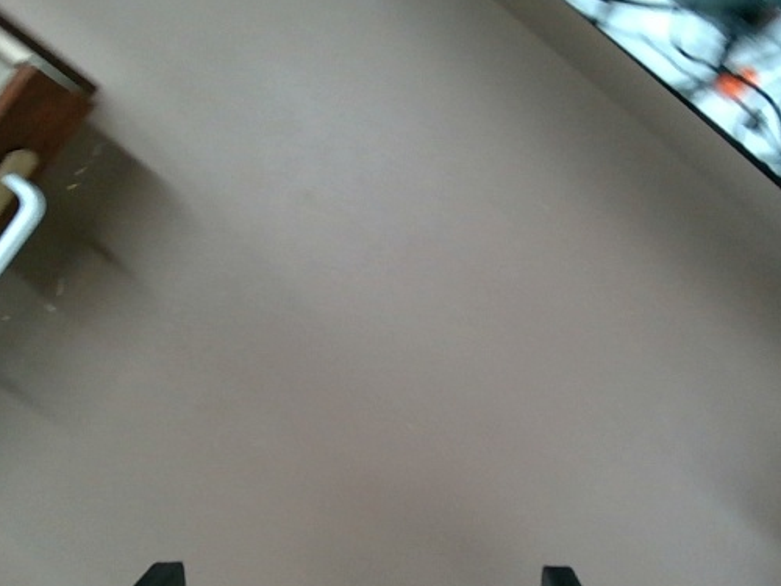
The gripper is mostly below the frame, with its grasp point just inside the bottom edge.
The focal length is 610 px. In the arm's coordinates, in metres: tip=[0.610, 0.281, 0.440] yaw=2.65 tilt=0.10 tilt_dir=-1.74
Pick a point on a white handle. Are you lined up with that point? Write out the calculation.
White handle: at (28, 214)
Where the gripper would land: (409, 411)
Gap right in the picture: about -0.281 m
Gap up in the picture: about 0.167 m
Picture right, in the arm's axes = (cos(yaw), sin(yaw)) = (cos(2.65), sin(2.65)) = (-0.882, 0.472)
Picture up, in the arm's axes = (-sin(yaw), cos(yaw)) = (-0.472, -0.882)
Move = gap right * picture right + gap up * picture up = -0.281 * (-0.882, 0.472) + 0.167 * (-0.472, -0.882) = (0.169, -0.280) m
Target = tip + move = (0.610, 0.281) + (0.169, -0.280) = (0.779, 0.001) m
Length of the move = sqrt(0.169^2 + (-0.280)^2) = 0.327 m
Lined up (within 0.02 m)? 0.327 >= 0.02, so no
